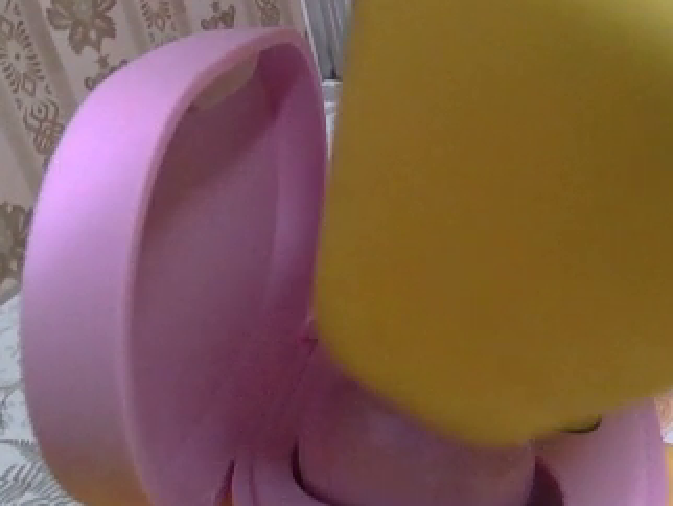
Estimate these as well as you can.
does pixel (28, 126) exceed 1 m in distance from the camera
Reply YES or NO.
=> NO
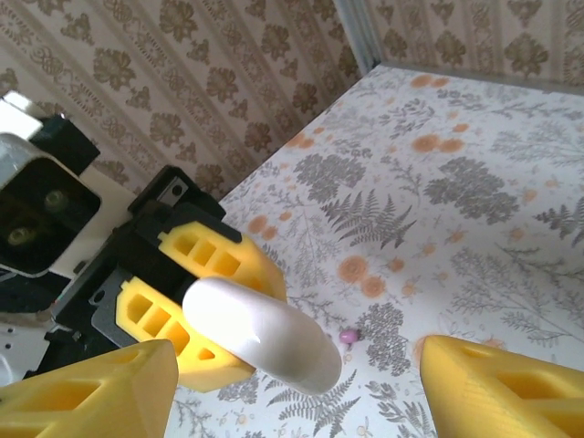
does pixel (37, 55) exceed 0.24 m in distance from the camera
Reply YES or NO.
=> YES
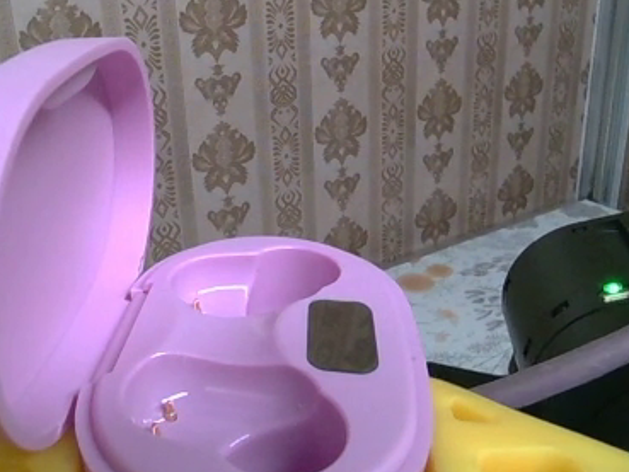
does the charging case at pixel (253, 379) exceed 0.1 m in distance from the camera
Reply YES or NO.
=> NO
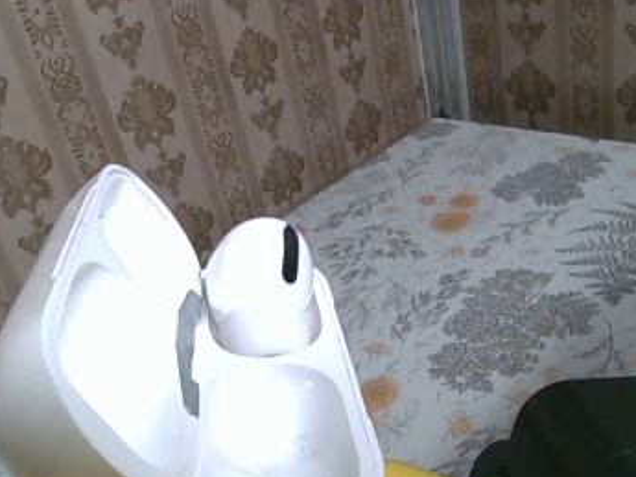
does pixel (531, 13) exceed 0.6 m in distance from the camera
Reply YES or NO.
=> YES
